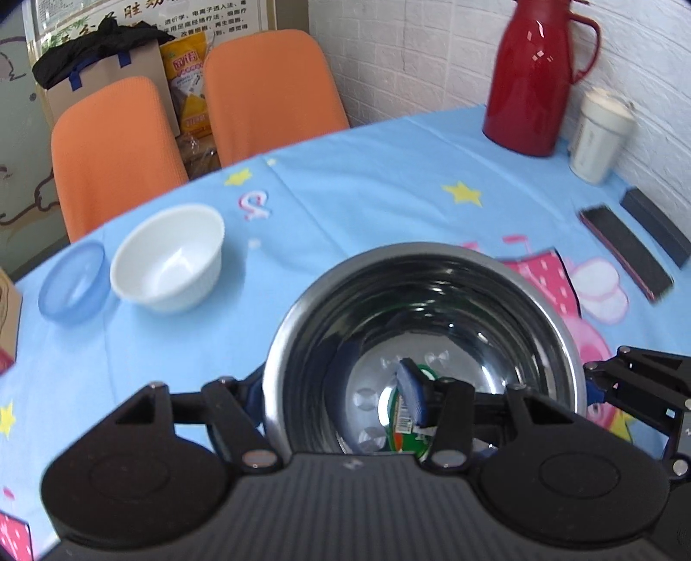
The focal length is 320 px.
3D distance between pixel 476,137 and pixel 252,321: 43.8 centimetres
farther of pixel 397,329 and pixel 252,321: pixel 252,321
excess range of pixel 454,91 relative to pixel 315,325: 47.7 centimetres
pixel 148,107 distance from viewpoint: 53.8 centimetres
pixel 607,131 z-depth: 30.9 centimetres
